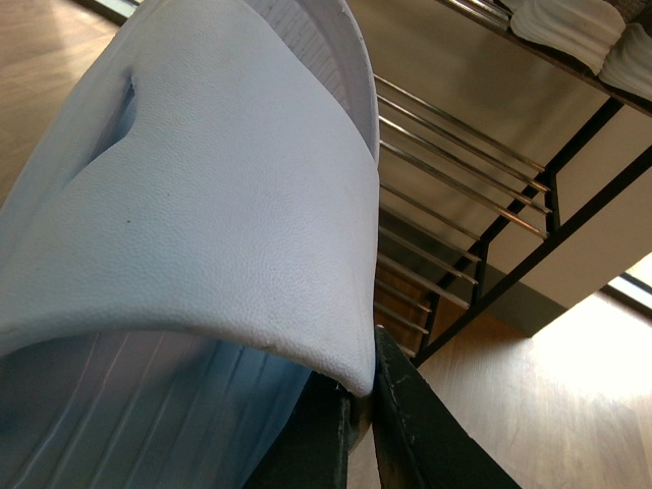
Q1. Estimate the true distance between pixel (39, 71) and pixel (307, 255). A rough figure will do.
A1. The distance of pixel (39, 71) from pixel (307, 255) is about 42 in.

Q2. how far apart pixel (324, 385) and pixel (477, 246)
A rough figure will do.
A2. Measured in 3D, the distance from pixel (324, 385) to pixel (477, 246) is 23 in.

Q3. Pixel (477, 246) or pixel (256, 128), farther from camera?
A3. For pixel (477, 246) versus pixel (256, 128), the deeper object is pixel (477, 246).

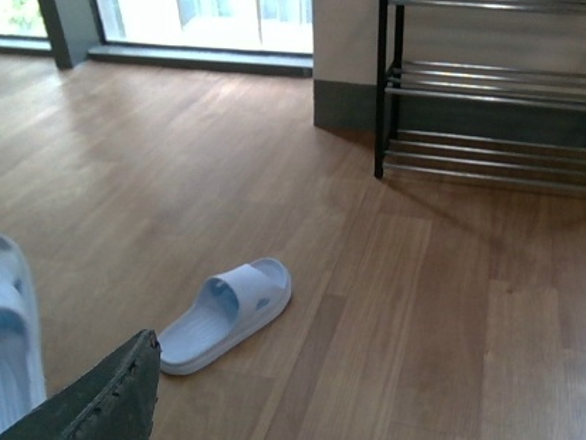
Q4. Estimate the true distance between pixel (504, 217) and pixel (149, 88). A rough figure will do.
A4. The distance of pixel (504, 217) from pixel (149, 88) is about 44 in.

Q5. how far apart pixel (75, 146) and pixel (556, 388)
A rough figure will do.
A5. Measured in 3D, the distance from pixel (75, 146) to pixel (556, 388) is 45 in.

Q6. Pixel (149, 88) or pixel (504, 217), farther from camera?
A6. For pixel (149, 88) versus pixel (504, 217), the deeper object is pixel (149, 88).

